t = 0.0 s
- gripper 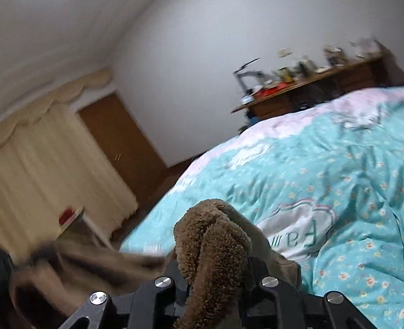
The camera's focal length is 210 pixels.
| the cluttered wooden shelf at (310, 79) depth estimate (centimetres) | 187 |
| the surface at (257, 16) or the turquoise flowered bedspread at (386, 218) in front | turquoise flowered bedspread at (386, 218) |
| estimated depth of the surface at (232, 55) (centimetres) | 252 |
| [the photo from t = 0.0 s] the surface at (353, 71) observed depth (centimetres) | 161 |
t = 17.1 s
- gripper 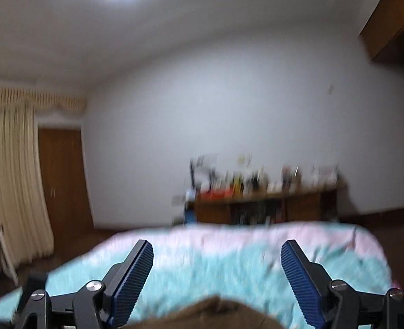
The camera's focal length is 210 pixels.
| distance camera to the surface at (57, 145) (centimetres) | 292 |
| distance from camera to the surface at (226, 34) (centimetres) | 260 |
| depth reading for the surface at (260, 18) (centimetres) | 224 |
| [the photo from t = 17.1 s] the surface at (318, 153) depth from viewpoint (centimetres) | 233 |
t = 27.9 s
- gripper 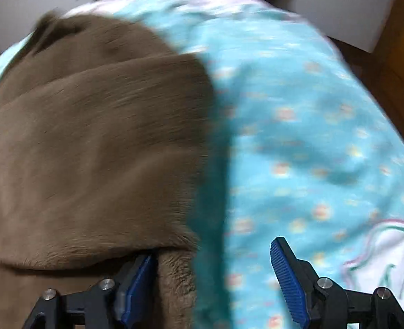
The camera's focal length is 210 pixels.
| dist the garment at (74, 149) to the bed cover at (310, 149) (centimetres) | 16 |
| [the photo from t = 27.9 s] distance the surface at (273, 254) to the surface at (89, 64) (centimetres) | 23 |
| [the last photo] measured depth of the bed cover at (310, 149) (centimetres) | 15 |
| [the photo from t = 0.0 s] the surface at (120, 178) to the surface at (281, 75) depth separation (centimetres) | 102 |
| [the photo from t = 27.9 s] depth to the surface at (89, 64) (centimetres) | 18 |
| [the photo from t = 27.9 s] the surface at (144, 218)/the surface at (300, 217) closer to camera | surface at (144, 218) |
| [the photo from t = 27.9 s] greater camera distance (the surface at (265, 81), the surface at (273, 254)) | surface at (265, 81) |
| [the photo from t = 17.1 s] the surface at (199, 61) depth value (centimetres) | 276 |
